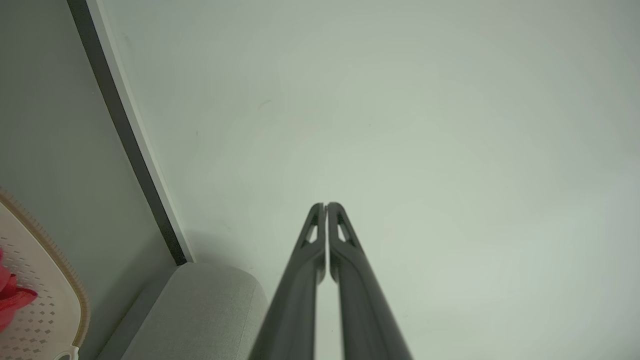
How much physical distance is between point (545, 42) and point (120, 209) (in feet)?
3.41

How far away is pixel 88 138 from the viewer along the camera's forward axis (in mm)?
513

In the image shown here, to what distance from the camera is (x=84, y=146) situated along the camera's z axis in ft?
1.66

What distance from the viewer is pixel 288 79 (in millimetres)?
528

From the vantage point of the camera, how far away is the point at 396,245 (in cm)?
78.7

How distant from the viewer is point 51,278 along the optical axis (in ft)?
1.09

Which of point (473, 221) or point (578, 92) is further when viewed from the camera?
point (473, 221)

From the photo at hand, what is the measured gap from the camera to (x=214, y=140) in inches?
23.78

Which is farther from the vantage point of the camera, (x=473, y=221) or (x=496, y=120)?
(x=473, y=221)

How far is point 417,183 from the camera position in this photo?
663mm

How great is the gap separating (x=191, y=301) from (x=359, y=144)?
1.835 ft

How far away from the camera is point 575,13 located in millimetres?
445

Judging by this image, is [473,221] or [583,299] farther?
[583,299]

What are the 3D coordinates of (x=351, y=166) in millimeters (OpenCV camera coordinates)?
(82, -64, 639)

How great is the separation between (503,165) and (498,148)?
0.06 m

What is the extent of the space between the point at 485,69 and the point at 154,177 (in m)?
0.84

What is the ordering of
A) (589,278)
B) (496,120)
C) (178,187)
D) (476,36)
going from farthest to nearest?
(589,278)
(178,187)
(496,120)
(476,36)

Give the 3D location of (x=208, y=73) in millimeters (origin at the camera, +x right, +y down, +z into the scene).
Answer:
(-240, -253, 523)

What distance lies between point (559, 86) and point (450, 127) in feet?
0.80

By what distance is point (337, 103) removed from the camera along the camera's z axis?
0.55 metres

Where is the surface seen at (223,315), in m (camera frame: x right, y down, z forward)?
(-0.225, 0.293, 0.564)

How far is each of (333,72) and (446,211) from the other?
1.656ft

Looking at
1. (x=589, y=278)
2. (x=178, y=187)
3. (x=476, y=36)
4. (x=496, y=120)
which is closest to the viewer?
(x=476, y=36)
